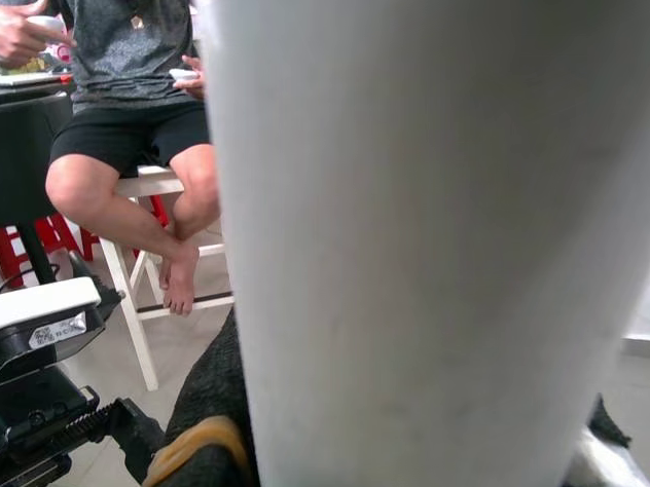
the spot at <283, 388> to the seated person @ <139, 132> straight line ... 1052 millimetres.
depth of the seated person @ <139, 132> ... 976 millimetres.
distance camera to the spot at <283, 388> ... 61 millimetres.
